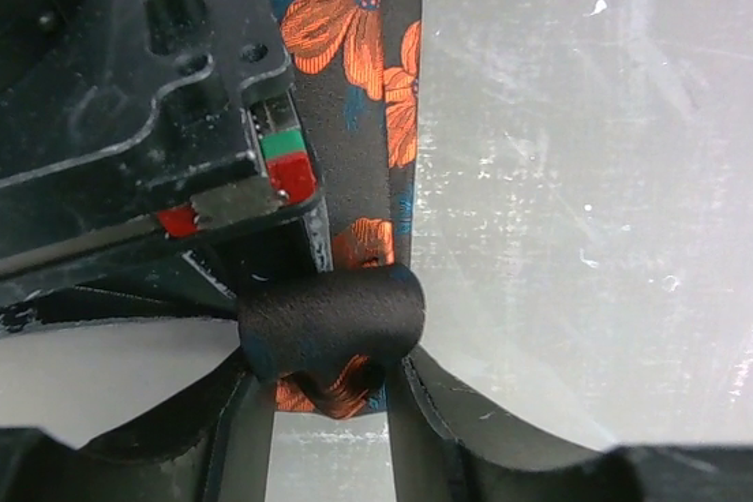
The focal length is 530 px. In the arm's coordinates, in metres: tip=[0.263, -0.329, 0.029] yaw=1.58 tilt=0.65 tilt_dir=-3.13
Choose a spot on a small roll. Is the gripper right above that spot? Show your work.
Small roll: at (330, 325)
Where the gripper would land: (328, 339)
Offset right in the picture ≈ 0.001 m
Offset up in the picture ≈ 0.017 m
Picture right, in the arm's axes = (cos(yaw), sin(yaw)) = (cos(1.58), sin(1.58)) = (-0.009, 1.000)
Picture up, in the arm's axes = (-sin(yaw), cos(yaw)) = (-1.000, -0.009)
Move = offset right × picture right + offset up × picture up = 0.001 × (-0.009, 1.000) + 0.017 × (-1.000, -0.009) = (-0.017, 0.001) m
New position = tip + move = (0.263, -0.329) + (-0.017, 0.001) = (0.246, -0.328) m
Distance to move = √((-0.017)² + 0.001²) = 0.017 m
Lined up (within 0.02 m)? 0.017 < 0.02, so yes
